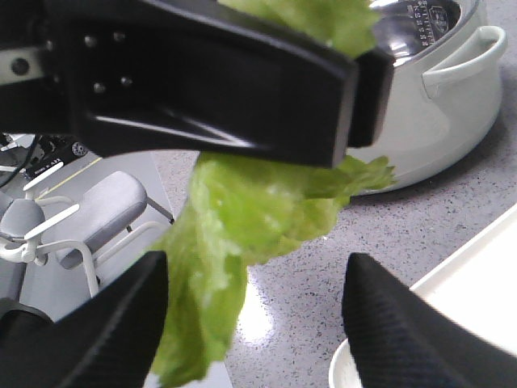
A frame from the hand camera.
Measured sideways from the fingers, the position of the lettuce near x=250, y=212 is 0.2cm to the left.
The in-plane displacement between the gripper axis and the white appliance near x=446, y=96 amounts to 15.8cm to the right and 1.7cm up.
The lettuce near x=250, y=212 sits 9.9cm from the camera.
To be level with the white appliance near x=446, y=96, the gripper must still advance 23.4cm.
